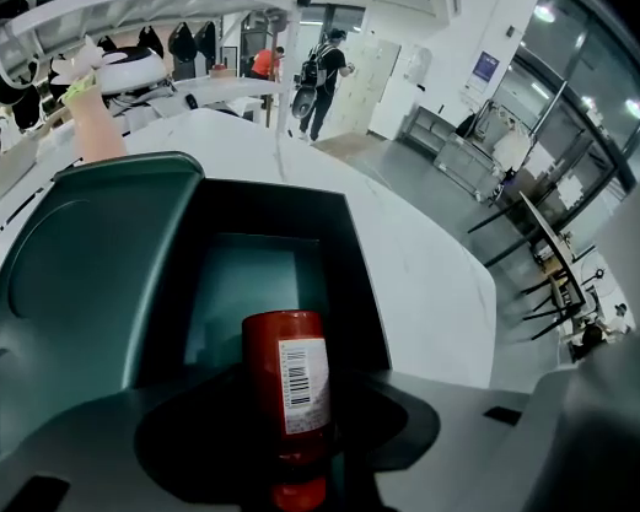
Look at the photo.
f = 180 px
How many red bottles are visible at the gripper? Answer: One red bottle.
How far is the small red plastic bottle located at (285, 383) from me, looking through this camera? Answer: 6.8 centimetres.
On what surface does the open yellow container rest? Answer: The open container is dark green rather than yellow, and it rests on a white surface.
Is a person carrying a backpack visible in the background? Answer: Yes, a person carrying a backpack is visible in the background.
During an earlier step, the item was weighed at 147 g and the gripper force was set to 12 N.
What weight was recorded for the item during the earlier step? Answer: The recorded weight of the item was 147 g.
